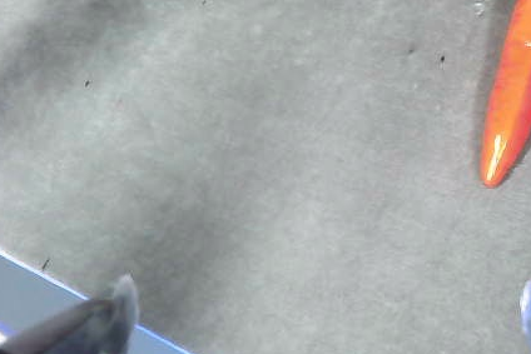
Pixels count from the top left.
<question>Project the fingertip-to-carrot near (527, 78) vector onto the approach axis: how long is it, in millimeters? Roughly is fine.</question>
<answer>Approx. 229 millimeters</answer>
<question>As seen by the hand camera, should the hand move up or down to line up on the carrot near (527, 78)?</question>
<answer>Up</answer>
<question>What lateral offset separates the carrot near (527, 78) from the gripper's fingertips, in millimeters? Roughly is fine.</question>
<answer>Right: 118 millimeters</answer>
